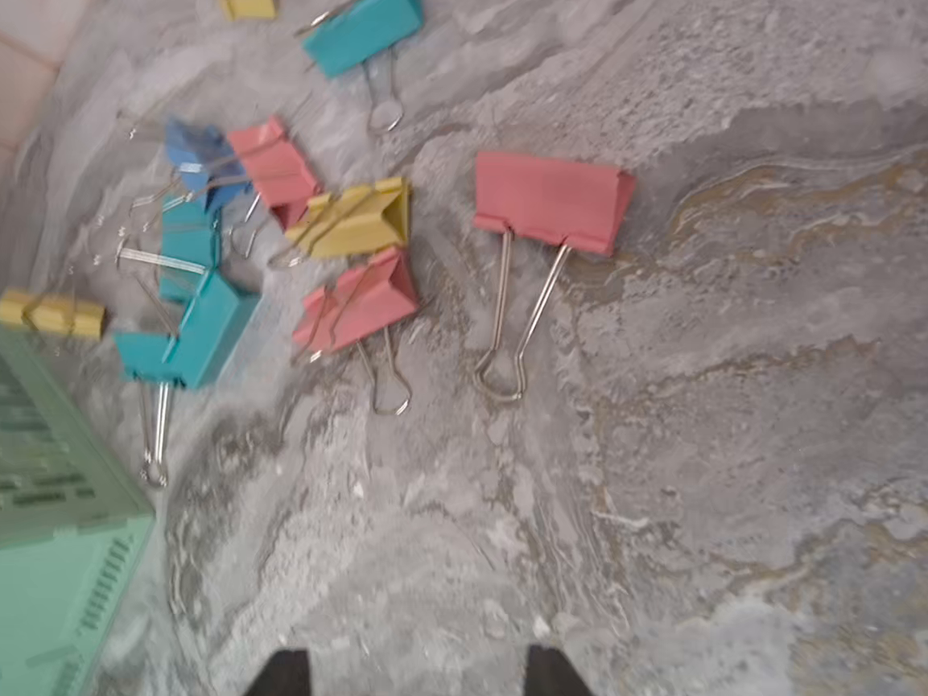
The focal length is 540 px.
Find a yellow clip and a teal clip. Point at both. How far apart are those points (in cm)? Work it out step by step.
Yellow clip: pixel (352, 223), depth ≈ 22.3 cm
Teal clip: pixel (380, 15), depth ≈ 22.4 cm
Difference across the image ≈ 8.1 cm
Depth difference = 22.4 - 22.3 = 0.1 cm
Straight-line distance = sqrt(difference across the image^2 + depth difference^2) = sqrt(8.1^2 + 0.1^2) = 8.1 cm
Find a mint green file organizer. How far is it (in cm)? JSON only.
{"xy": [42, 511], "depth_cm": 26.0}
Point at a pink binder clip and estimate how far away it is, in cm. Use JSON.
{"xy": [546, 199], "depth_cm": 18.4}
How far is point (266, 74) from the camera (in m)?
0.279
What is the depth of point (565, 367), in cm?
18.9
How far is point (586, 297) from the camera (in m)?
0.187
